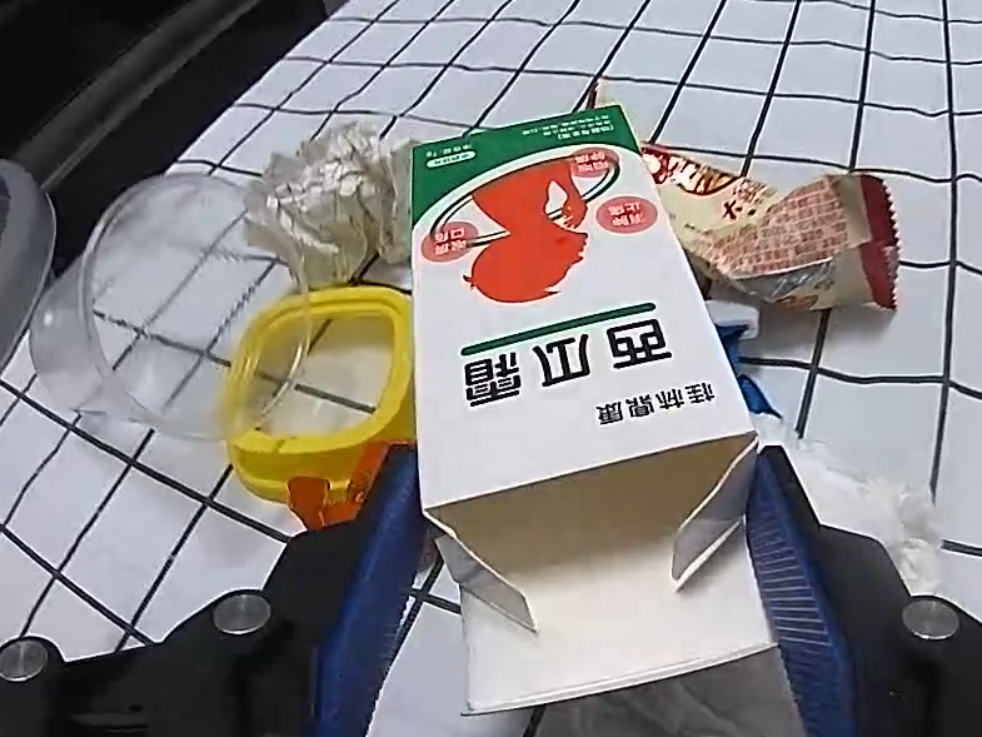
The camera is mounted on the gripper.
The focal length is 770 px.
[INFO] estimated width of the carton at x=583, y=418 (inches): 1.9
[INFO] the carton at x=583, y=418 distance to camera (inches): 4.3
